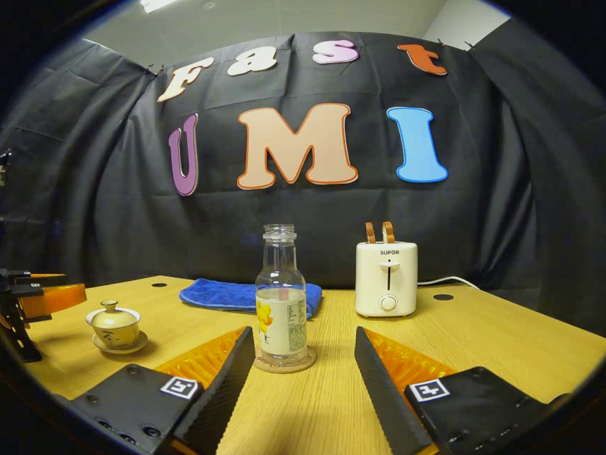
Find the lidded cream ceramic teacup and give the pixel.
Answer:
(113,324)

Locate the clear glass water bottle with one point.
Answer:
(281, 306)

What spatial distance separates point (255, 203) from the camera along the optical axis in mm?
717

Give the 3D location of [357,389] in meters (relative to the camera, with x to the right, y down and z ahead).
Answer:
(0.059, 0.205, 0.181)

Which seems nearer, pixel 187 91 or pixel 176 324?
pixel 176 324

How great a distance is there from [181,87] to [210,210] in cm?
82.0

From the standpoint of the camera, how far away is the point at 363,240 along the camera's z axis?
65.1 centimetres

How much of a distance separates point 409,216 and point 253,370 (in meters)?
0.60

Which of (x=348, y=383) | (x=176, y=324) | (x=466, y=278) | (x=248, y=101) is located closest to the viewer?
(x=348, y=383)

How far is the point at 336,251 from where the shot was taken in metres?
0.67

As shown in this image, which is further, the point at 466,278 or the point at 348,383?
the point at 466,278

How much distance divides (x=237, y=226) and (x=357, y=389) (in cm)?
65.1

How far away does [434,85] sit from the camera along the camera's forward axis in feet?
1.89

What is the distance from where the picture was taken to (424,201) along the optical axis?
1.989ft

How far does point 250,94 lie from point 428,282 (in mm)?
997

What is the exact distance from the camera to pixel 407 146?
0.61 meters

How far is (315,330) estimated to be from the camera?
1.231 feet

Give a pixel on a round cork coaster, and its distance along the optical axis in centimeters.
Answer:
(306, 360), 24.8 centimeters

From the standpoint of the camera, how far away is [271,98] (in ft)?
2.30

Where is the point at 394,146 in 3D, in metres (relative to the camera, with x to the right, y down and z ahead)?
(0.284, -0.290, 0.621)
